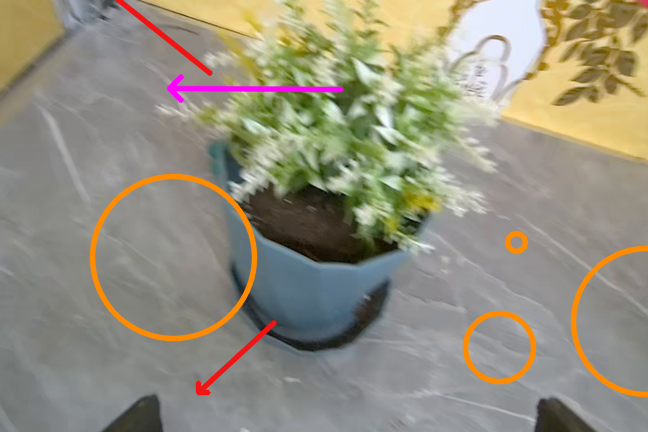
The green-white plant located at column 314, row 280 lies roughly 0.11 m from the fingertips.
